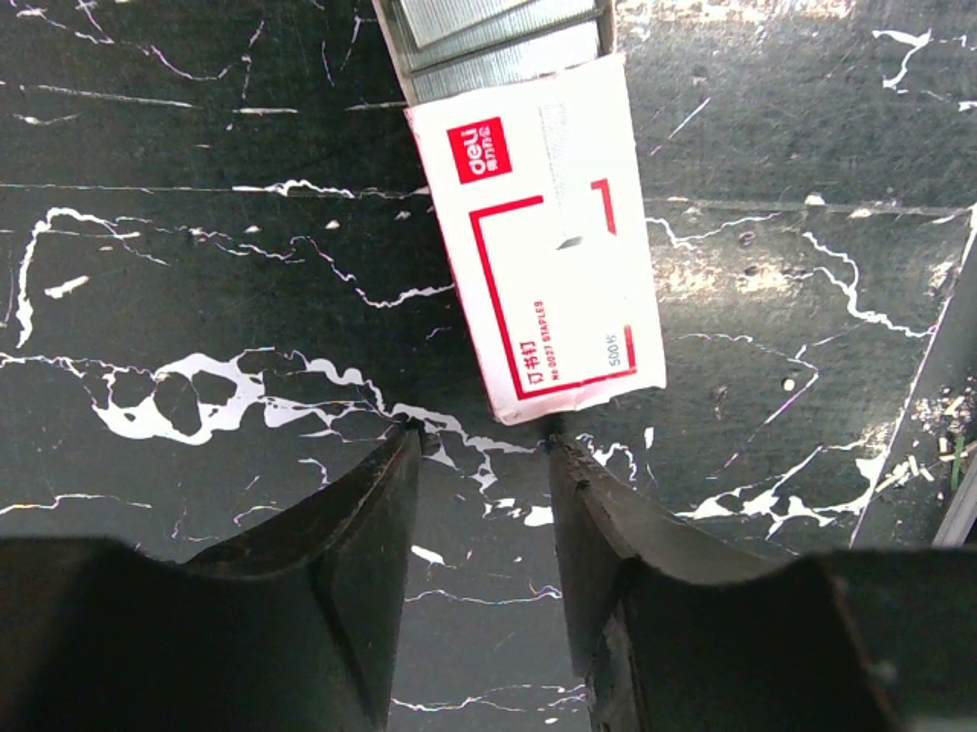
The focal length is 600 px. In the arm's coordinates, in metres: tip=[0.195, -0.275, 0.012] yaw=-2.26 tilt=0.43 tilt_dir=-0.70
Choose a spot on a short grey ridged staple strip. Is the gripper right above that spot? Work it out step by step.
Short grey ridged staple strip: at (571, 46)
Where the gripper would land: (483, 442)
Gap right in the picture ≈ 0.015 m
Gap up in the picture ≈ 0.087 m
Picture right, in the arm's axes = (cos(yaw), sin(yaw)) = (cos(-2.26), sin(-2.26)) = (-0.636, -0.772)
Picture up, in the arm's axes = (-sin(yaw), cos(yaw)) = (0.772, -0.636)
Move = gap right × picture right + gap up × picture up = 0.015 × (-0.636, -0.772) + 0.087 × (0.772, -0.636) = (0.058, -0.067) m
Target = tip + move = (0.195, -0.275) + (0.058, -0.067) = (0.253, -0.342) m
Length of the move = √(0.058² + (-0.067)²) = 0.089 m
Lined up (within 0.02 m)? 0.089 ≥ 0.02, so no
